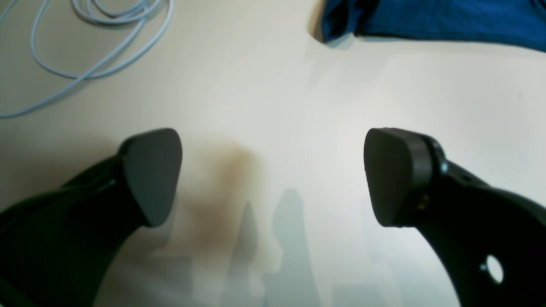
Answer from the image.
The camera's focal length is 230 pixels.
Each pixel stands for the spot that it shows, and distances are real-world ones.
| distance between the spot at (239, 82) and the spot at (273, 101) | 4.1 cm. |
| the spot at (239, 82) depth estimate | 23.2 cm. |
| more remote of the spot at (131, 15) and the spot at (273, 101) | The spot at (131, 15). |
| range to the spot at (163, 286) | 19.8 cm. |
